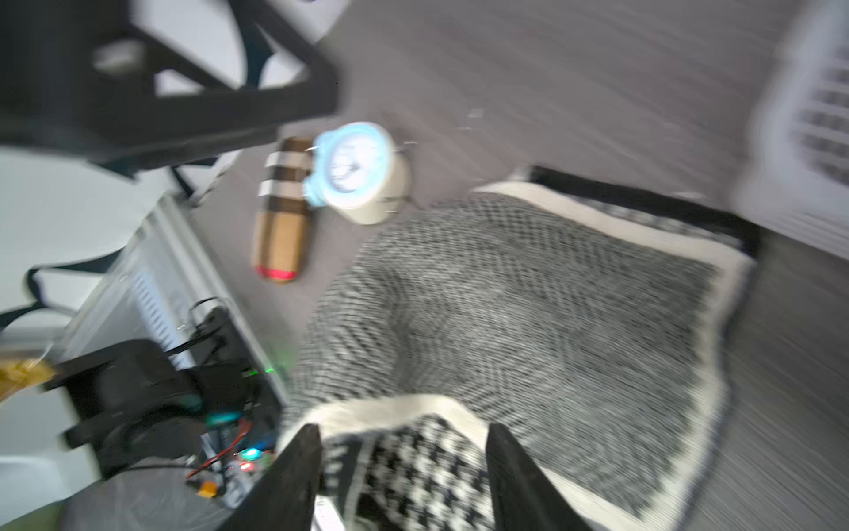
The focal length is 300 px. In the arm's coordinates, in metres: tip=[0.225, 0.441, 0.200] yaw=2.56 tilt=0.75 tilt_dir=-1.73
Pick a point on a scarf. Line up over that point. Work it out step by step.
Scarf: at (528, 294)
Going straight down, the gripper lands at: (485, 374)
Error right in the picture ≈ 0.036 m
Error up in the picture ≈ 0.061 m
Picture right, in the arm's axes = (cos(yaw), sin(yaw)) = (cos(2.56), sin(2.56)) = (-0.836, 0.549)
Picture up, in the arm's axes = (-sin(yaw), cos(yaw)) = (-0.549, -0.836)
Move = error right * picture right + error up * picture up = 0.036 * (-0.836, 0.549) + 0.061 * (-0.549, -0.836) = (-0.064, -0.031) m
New position = tip + move = (0.225, 0.441) + (-0.064, -0.031) = (0.161, 0.410) m
Distance to move = sqrt((-0.064)^2 + (-0.031)^2) = 0.071 m
Lined up to begin with (within 0.02 m)? 0.071 >= 0.02, so no
